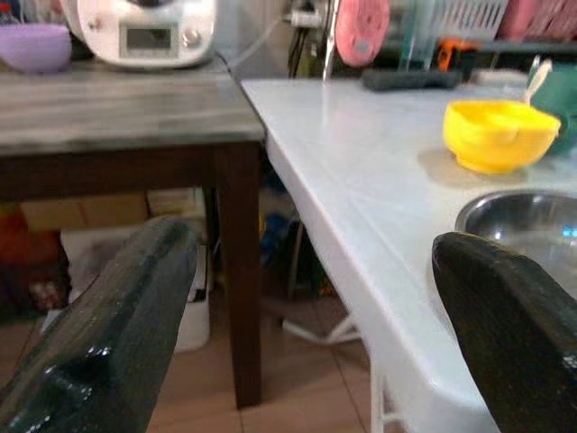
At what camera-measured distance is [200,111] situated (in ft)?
1.80

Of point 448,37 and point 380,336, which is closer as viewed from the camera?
point 380,336

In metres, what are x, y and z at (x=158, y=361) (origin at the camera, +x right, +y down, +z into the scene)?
(-0.028, 0.030, 0.074)

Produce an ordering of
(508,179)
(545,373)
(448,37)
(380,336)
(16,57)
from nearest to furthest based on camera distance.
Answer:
(545,373), (380,336), (508,179), (16,57), (448,37)

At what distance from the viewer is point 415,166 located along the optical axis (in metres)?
0.40

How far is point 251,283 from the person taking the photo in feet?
2.19

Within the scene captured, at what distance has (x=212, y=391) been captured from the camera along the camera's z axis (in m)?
0.92

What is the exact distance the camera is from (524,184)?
1.183ft

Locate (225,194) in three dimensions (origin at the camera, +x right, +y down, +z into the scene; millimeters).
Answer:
(-101, -30, 548)

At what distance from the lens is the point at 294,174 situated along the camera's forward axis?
383mm

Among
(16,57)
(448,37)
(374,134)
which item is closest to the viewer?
(374,134)

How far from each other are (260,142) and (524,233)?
0.34 meters

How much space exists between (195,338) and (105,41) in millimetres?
741

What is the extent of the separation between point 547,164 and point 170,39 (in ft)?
2.35

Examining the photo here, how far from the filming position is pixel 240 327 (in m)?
0.73

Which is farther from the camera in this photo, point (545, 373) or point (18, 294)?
point (18, 294)

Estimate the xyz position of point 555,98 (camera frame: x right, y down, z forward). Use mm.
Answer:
(283, -125, 398)

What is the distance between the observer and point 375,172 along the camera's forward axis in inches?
15.04

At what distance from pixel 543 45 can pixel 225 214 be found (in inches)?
35.05

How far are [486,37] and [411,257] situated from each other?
84.1 centimetres

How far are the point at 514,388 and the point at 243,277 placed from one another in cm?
60.4

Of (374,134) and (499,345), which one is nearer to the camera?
(499,345)

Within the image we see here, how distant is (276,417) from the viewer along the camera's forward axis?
87.1 cm
